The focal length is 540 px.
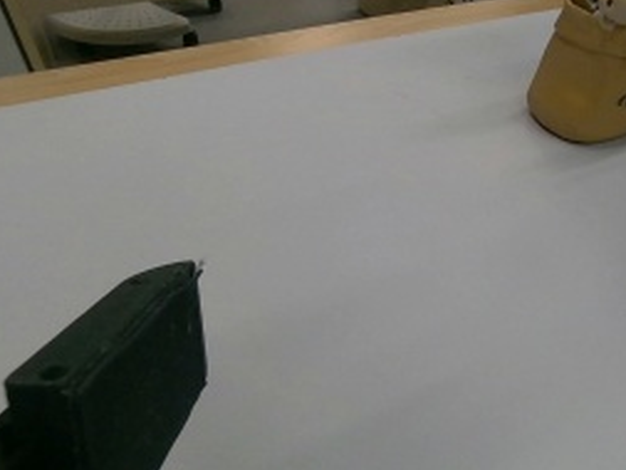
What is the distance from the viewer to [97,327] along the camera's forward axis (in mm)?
75

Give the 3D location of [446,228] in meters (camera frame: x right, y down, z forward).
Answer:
(0.072, -0.003, 0.284)

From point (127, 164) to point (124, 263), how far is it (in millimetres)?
87

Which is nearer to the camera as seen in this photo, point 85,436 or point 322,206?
point 85,436

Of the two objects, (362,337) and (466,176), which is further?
(466,176)

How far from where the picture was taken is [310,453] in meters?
0.19

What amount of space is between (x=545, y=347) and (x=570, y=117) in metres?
0.18

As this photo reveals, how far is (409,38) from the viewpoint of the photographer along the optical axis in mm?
472

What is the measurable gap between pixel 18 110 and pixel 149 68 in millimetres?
123

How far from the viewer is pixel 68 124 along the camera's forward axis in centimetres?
37.0

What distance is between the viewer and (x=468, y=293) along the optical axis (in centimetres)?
24.8

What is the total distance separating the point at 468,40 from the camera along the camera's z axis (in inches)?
18.41

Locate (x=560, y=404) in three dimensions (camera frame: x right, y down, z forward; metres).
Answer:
(0.099, 0.068, 0.202)

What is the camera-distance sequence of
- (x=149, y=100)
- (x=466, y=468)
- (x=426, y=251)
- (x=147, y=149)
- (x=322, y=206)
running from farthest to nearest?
(x=149, y=100)
(x=147, y=149)
(x=322, y=206)
(x=426, y=251)
(x=466, y=468)

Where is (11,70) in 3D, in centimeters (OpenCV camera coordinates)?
(-68.8, -37.7, 132.7)

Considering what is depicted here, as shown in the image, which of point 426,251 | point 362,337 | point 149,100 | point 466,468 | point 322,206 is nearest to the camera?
point 466,468

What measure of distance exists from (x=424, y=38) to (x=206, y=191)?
0.27 m

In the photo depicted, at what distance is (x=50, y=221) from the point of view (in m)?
0.30

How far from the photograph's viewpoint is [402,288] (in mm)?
253

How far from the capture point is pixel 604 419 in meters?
0.20

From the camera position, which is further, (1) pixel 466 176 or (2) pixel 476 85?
(2) pixel 476 85

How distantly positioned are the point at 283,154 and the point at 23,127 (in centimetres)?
17.1

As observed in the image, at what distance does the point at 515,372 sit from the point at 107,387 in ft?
0.61
